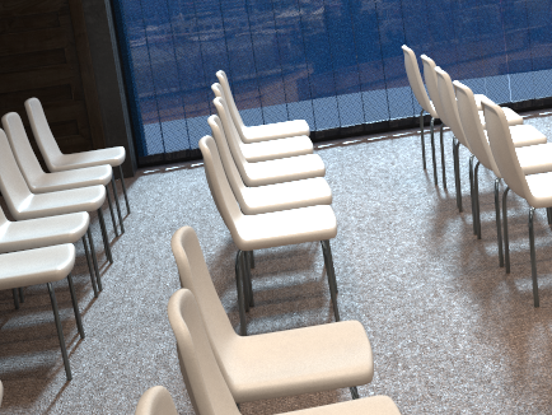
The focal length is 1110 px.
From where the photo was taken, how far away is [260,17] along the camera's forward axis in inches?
348

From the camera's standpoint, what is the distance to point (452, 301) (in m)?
5.11

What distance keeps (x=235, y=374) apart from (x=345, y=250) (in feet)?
9.05

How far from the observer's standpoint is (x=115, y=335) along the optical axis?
5.37m

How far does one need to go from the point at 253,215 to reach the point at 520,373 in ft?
5.10

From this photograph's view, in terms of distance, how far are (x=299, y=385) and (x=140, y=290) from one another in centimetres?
279

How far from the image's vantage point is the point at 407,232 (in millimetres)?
6287

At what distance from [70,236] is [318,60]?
398 centimetres

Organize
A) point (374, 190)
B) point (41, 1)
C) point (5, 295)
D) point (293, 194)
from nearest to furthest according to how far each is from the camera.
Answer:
point (293, 194), point (5, 295), point (374, 190), point (41, 1)

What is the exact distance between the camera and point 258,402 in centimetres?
437

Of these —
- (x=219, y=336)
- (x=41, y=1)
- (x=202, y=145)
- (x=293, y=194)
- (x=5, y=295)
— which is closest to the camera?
(x=219, y=336)

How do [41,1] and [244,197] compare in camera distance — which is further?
[41,1]

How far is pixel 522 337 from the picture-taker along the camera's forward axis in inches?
180

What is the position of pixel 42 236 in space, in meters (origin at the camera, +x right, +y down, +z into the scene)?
(-1.11, 0.13, 5.46)

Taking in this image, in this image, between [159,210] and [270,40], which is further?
[270,40]

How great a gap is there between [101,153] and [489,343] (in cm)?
366

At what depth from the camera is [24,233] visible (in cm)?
566

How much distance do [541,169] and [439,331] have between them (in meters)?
1.12

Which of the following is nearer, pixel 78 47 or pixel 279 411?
pixel 279 411

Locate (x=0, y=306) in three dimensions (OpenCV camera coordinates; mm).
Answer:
(-1447, 511, 6103)

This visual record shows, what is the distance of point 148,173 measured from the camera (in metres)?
8.96

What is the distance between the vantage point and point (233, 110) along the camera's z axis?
7.16 meters

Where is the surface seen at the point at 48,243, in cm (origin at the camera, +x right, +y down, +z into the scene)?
(-107, 16, 543)
